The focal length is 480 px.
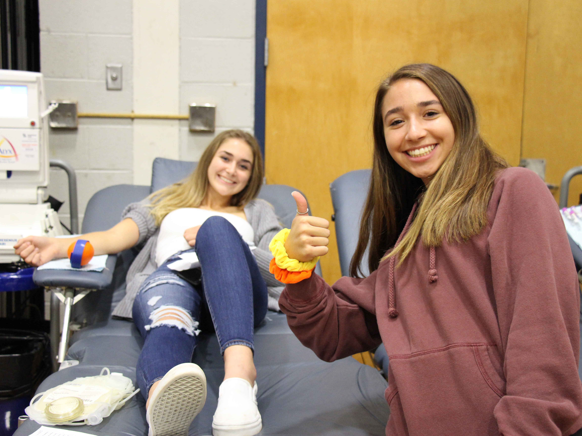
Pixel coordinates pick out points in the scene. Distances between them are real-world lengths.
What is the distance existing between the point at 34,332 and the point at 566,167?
2533 millimetres

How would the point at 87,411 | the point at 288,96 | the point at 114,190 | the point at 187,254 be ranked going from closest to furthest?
the point at 87,411 → the point at 187,254 → the point at 114,190 → the point at 288,96

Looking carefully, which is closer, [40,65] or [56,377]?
[56,377]

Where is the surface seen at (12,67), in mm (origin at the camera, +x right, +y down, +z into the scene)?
(-1357, -732, 2321)

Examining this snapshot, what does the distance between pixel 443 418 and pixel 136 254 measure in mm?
1430

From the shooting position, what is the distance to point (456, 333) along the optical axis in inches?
32.3

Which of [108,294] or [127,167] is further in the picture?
[127,167]

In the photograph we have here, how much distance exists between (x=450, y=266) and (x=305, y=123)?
1.64 m

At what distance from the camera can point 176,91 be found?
231 cm

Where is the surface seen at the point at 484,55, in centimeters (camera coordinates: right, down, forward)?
(99, -83, 243)

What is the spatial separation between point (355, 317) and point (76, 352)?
0.84 meters

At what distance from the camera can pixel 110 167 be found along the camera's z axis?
233cm

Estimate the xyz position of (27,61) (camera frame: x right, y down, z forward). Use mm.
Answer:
(-1326, -789, 2401)

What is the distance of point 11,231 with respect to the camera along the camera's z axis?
1.56 meters

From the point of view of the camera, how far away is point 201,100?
233cm

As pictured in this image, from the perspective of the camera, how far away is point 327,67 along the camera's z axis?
237 cm

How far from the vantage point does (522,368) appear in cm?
70

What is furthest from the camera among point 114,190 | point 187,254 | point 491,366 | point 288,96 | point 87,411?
point 288,96

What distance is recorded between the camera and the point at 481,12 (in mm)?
2412

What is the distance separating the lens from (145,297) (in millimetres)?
1402

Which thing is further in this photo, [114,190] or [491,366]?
[114,190]

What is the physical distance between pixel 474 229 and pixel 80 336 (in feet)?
4.07

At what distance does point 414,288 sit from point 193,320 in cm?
71
